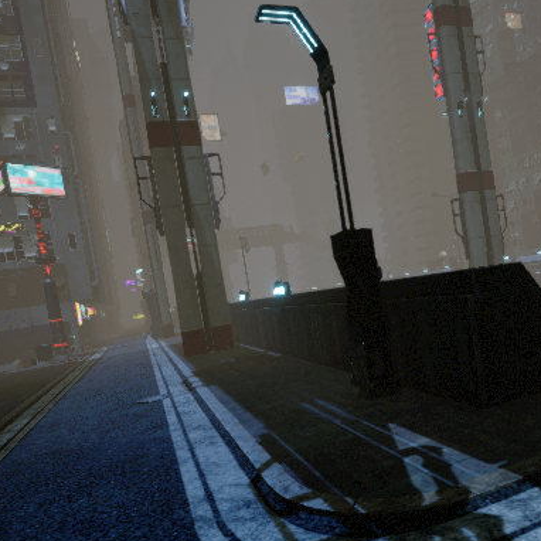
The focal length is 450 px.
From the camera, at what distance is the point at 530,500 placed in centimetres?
354

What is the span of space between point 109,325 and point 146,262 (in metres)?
12.9

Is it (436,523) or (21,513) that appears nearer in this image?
(436,523)

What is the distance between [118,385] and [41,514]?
9.61 meters

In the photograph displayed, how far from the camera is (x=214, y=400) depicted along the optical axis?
9.77 metres

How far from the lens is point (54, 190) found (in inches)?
1169

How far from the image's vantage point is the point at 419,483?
13.8ft

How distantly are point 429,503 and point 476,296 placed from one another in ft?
10.8

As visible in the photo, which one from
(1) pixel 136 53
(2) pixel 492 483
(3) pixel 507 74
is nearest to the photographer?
(2) pixel 492 483

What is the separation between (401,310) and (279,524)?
4744mm

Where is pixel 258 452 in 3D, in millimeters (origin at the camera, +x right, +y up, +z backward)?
(-141, -2460, -5918)

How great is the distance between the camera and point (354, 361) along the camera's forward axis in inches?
320

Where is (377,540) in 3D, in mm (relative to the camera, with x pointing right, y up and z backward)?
(873, -2191, -3424)

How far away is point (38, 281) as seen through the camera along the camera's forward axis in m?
39.1

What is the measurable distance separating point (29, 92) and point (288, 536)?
4159 cm

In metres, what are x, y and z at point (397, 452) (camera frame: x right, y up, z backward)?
(1.52, -2.17, -5.10)

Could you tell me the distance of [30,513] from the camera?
5313 mm

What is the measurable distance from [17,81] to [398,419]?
41.9m

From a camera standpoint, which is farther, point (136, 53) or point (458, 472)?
point (136, 53)

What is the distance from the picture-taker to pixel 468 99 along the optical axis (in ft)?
82.4

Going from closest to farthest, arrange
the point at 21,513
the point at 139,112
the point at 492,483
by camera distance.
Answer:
the point at 492,483 → the point at 21,513 → the point at 139,112

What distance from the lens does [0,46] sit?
37.5m

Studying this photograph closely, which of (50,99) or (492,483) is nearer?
(492,483)
